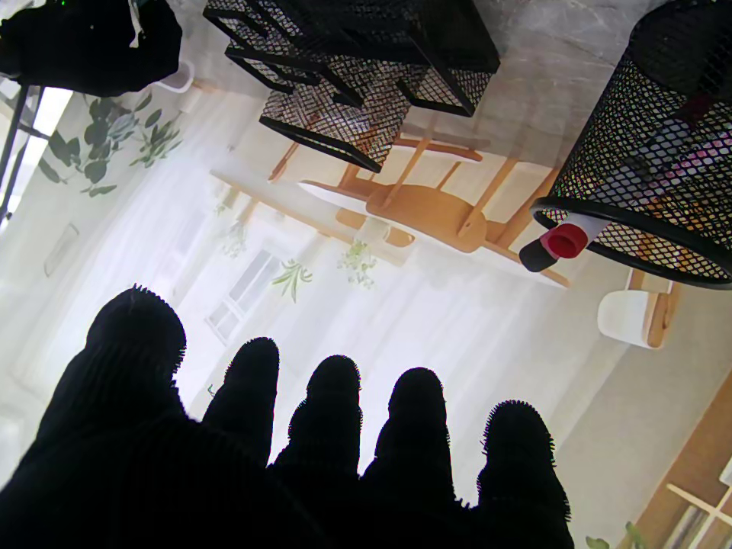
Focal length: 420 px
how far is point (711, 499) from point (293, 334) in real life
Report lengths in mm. 413 millimeters
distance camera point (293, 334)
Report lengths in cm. 54.0 centimeters
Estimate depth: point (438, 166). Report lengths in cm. 54.3 centimeters
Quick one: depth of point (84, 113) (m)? 1.035 meters
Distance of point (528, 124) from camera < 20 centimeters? no
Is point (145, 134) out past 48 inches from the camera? no
